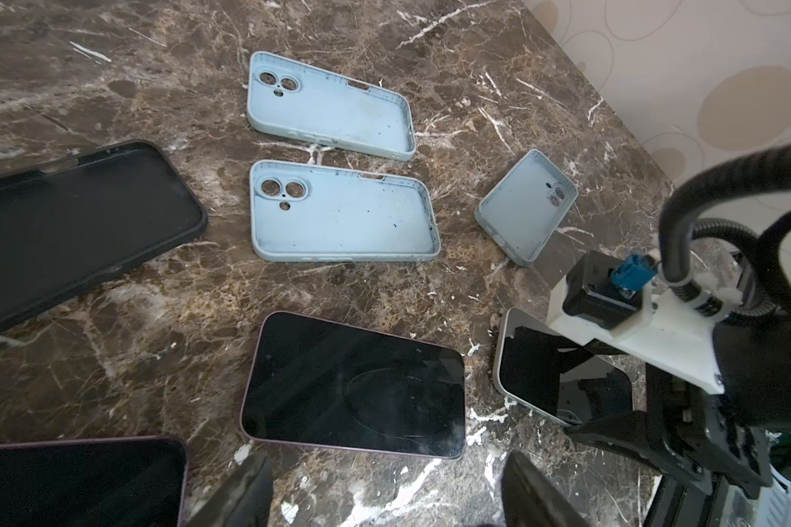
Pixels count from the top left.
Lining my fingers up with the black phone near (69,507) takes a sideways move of 5.6 in to the left.
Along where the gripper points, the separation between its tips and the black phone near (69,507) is 1.1 in.
